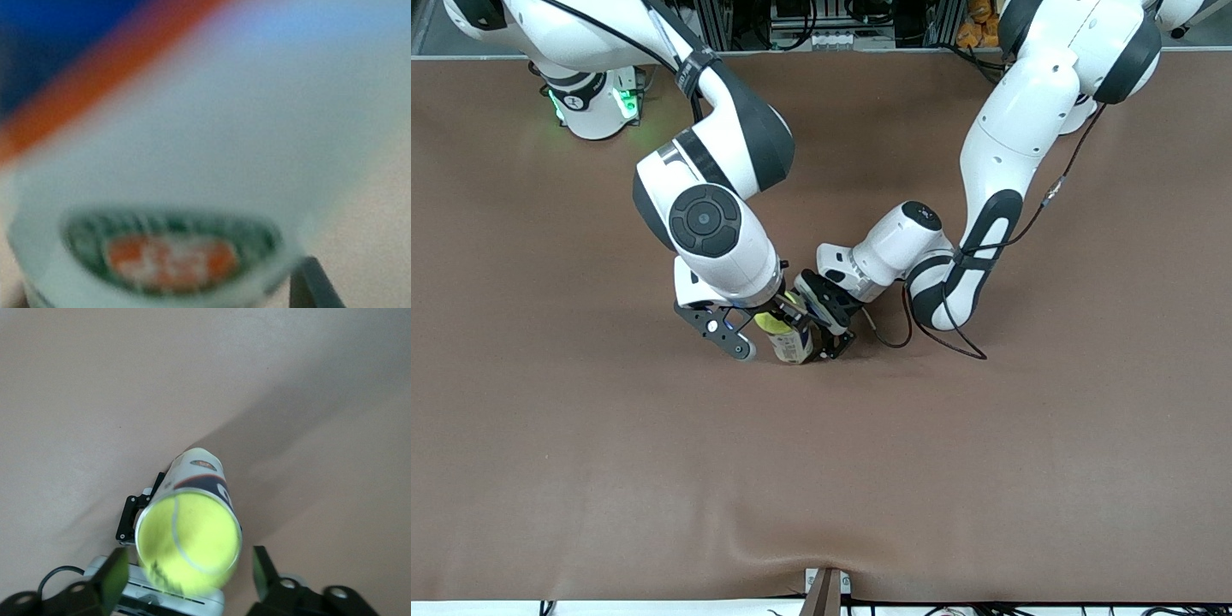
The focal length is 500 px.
Input: In a straight line, how far is the can at pixel column 186, row 48 from the fingertips?
1: 6 cm 2: 10 cm 3: 16 cm 4: 25 cm
Output: 2: 10 cm
